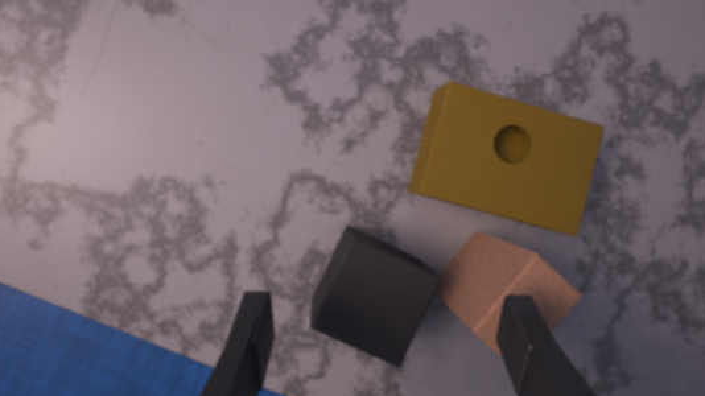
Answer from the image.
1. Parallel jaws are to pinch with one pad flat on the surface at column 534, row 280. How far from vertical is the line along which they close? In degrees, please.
About 0 deg.
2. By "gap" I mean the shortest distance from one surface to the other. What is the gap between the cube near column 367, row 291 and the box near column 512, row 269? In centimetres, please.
About 1 centimetre.
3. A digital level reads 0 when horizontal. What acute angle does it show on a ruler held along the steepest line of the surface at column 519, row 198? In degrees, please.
About 0 deg.
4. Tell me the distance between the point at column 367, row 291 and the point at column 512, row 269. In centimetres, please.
About 5 centimetres.
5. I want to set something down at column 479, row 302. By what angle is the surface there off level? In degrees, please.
About 90 deg.
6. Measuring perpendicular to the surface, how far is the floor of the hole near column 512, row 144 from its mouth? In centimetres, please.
About 1 centimetre.
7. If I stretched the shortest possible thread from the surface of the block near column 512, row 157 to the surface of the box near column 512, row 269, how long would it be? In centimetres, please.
About 1 centimetre.
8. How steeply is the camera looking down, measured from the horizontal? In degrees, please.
About 84 deg.
